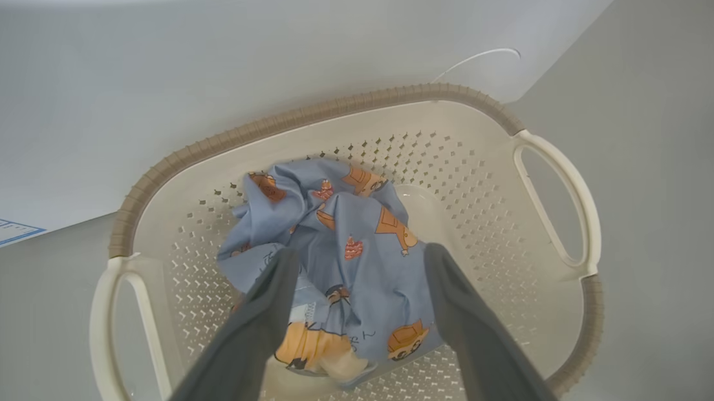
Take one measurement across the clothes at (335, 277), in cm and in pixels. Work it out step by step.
True span ≈ 18.8 cm
Edges: (273, 165), (388, 371)
Span in the image = √((388 − 273)² + (371 − 165)²) = 236 px
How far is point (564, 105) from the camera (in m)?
0.405
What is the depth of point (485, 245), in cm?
28.6
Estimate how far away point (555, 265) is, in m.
0.222
